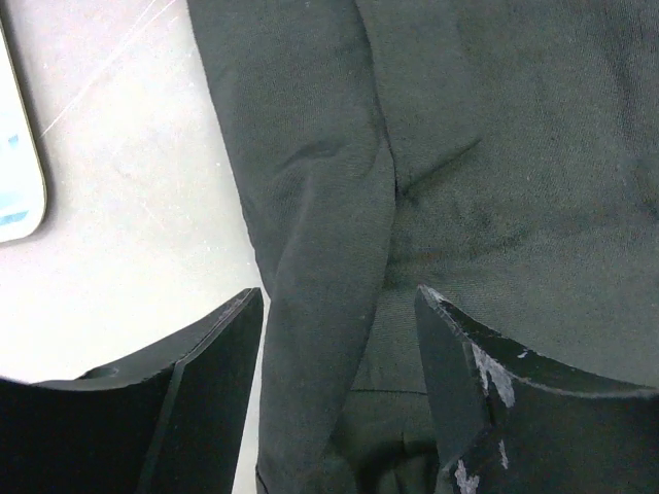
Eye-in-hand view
<question>the depth at the spot at pixel (191, 260) in cm?</question>
<answer>25.4 cm</answer>
<question>From the camera, how far is the spot at pixel (530, 32) in cm?</question>
<answer>17.0 cm</answer>
<question>closest to cam between the clothing at (494, 154) and the spot at pixel (220, 428)?</question>
<answer>the spot at pixel (220, 428)</answer>
<question>Checking: how far is the spot at pixel (414, 209) from my camera right now in cm?</question>
<answer>20.0 cm</answer>
<question>Length of the straight line joining the clothing at (494, 154) and the spot at pixel (191, 260) in cm?</question>
<answer>18.6 cm</answer>
<question>Which is the more faraway one, the spot at pixel (580, 365) or the spot at pixel (120, 36)?</question>
<answer>the spot at pixel (120, 36)</answer>
<question>how far away is the spot at pixel (372, 467) from the camera in this shot
I need it in cm.</question>
<answer>22.1 cm</answer>
<question>What distance is there between the spot at pixel (530, 32) and the spot at pixel (220, 428) in cm?</question>
<answer>19.1 cm</answer>
